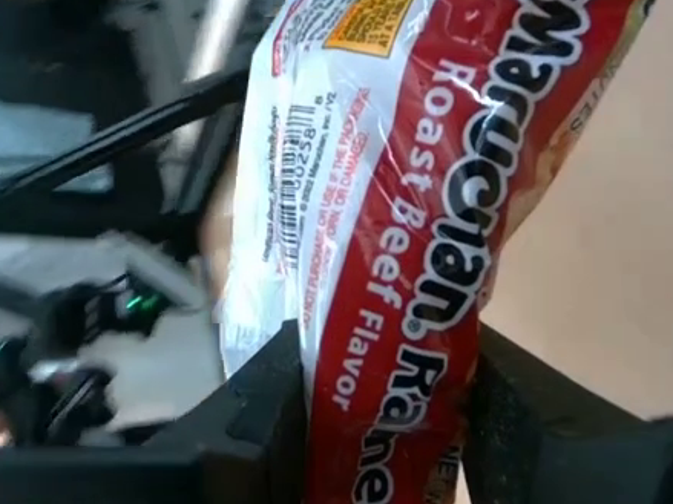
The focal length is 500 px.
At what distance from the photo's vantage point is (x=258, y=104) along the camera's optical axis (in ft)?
0.338

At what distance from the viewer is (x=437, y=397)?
7.4cm

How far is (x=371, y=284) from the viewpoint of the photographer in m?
0.071

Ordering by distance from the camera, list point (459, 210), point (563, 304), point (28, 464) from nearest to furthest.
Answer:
point (28, 464), point (459, 210), point (563, 304)

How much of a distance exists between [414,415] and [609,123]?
15.7cm

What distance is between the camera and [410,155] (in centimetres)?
6.9

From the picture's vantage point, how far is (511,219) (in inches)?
2.80

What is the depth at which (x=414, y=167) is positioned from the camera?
0.226ft

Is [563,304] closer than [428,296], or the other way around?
[428,296]

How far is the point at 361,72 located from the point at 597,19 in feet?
0.104

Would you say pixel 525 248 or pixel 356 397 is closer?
pixel 356 397

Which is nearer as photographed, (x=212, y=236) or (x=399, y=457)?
(x=399, y=457)

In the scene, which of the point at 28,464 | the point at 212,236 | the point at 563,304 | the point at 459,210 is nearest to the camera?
the point at 28,464

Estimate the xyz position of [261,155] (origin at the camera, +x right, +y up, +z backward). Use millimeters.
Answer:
(-15, 20, -102)

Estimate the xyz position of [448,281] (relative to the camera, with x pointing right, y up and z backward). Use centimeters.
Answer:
(1.6, -0.4, -7.0)

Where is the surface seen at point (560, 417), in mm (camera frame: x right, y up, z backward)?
(28, -21, -63)

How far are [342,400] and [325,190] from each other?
32mm

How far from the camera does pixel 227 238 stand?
0.489m

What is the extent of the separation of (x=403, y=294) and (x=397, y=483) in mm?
31

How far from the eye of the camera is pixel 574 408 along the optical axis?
0.215 ft

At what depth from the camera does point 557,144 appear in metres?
0.071

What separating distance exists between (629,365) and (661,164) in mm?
70

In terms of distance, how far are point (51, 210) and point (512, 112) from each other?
1.785 ft
